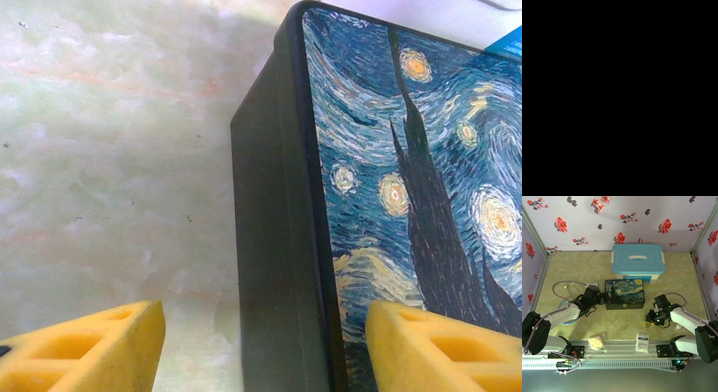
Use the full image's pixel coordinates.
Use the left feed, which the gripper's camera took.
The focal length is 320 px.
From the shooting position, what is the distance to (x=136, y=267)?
15.3 cm

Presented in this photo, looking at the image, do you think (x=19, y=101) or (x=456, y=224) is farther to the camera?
(x=19, y=101)

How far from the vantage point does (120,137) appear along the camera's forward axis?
0.543 ft

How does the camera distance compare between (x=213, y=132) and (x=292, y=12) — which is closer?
(x=292, y=12)

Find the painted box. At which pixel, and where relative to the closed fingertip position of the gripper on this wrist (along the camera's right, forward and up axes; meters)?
(383, 163), offset (0.042, 0.018, 0.041)

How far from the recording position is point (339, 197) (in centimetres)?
10.2

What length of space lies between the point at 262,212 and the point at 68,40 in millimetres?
140

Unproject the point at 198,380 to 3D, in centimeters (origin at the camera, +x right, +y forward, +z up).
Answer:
(-2.9, 15.0, -8.7)

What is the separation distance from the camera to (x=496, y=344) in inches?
2.56

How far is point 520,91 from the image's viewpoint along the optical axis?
0.161 metres

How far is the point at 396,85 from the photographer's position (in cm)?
12.7

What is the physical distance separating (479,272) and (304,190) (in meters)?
0.074

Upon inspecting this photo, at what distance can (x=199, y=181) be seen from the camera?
17.5 centimetres

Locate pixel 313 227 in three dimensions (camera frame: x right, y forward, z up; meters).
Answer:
(0.016, 0.098, -0.010)

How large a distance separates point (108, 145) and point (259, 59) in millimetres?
113

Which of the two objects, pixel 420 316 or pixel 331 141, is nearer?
pixel 420 316

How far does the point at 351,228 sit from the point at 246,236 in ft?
0.222

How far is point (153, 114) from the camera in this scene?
176mm
